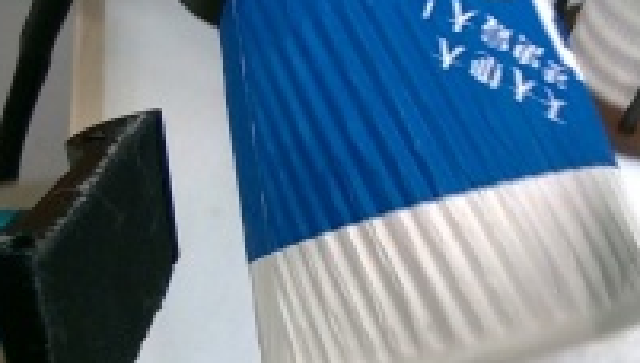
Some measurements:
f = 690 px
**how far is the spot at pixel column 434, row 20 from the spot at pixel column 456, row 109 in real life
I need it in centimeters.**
approximately 1.5 cm

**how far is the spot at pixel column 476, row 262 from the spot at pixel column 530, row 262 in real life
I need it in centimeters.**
approximately 0.7 cm

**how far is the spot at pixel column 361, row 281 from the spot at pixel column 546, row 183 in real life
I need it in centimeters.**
approximately 2.9 cm

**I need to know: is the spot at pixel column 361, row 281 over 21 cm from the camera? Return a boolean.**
false

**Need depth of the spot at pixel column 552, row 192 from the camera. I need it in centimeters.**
approximately 9.4 cm

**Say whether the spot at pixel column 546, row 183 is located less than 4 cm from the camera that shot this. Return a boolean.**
false

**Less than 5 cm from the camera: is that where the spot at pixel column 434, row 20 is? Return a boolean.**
false

